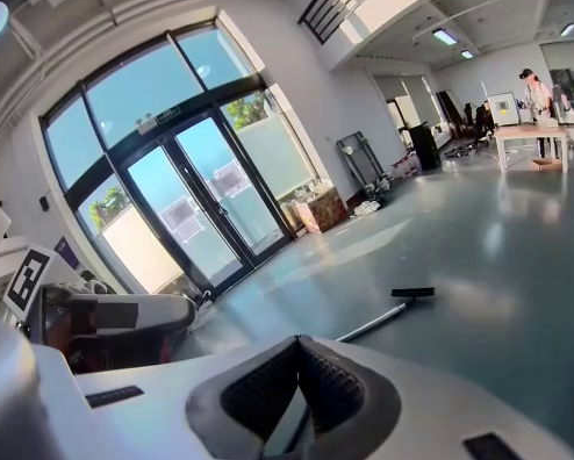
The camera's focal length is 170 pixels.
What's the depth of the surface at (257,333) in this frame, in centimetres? 137.6 centimetres
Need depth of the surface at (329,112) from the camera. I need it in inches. 107.1 inches
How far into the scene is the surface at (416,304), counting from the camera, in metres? 0.827 metres
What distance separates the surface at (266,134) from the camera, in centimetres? 275.1 centimetres
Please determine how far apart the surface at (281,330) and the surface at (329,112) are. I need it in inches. 127.8 inches
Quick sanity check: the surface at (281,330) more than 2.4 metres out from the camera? No
